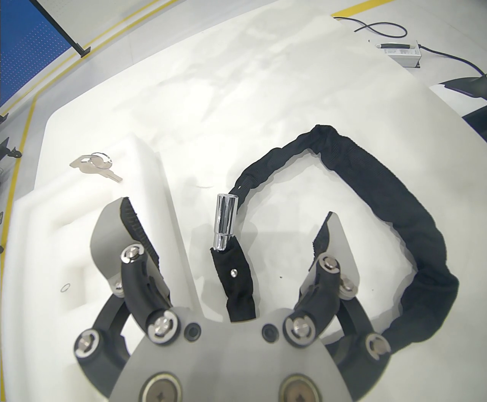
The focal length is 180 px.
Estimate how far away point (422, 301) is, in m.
0.123
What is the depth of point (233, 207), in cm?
16.2
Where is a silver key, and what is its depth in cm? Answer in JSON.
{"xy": [99, 163], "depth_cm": 17.4}
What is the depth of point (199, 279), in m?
0.181
